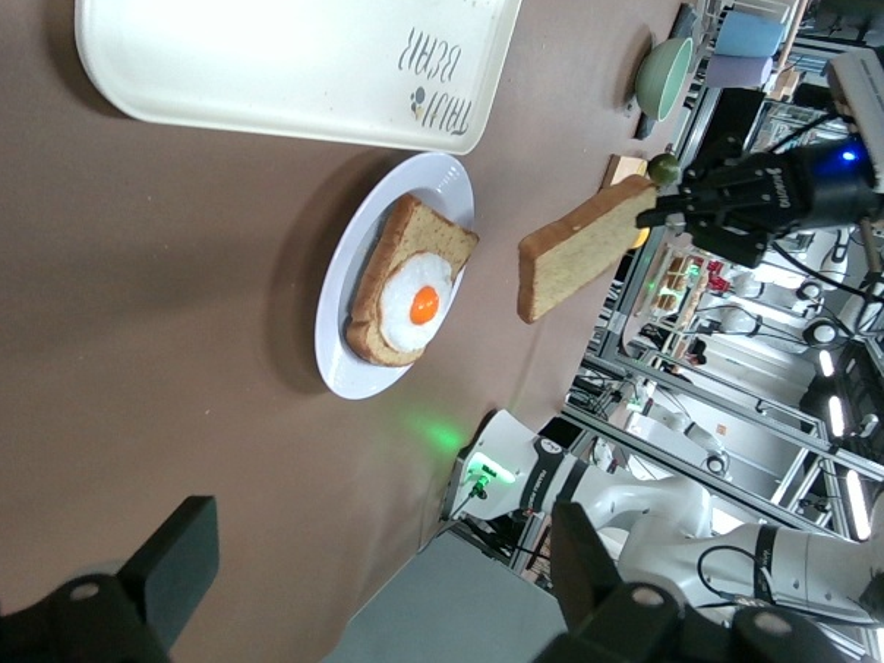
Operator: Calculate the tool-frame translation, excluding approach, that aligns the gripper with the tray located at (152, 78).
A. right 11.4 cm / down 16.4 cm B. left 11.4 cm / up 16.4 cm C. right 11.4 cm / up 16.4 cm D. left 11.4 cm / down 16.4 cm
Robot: B
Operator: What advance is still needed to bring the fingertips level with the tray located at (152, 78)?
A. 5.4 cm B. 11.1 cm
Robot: B
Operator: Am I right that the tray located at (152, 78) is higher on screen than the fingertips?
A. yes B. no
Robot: A
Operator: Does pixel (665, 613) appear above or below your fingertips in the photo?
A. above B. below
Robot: B
